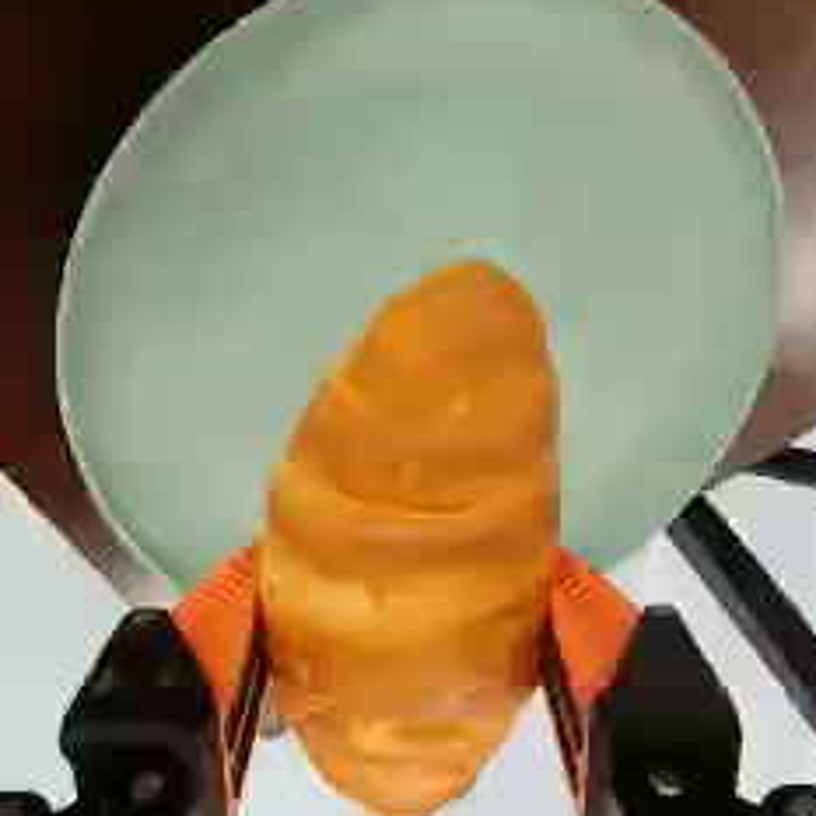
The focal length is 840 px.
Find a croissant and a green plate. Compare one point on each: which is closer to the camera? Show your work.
Croissant: pixel (439, 436), depth ~ 14.9 cm
Green plate: pixel (295, 211), depth ~ 26.1 cm
Comparison: 14.9 < 26.1
Answer: croissant
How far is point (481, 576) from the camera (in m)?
0.152
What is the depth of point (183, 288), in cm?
26.2
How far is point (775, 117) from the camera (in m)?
0.297
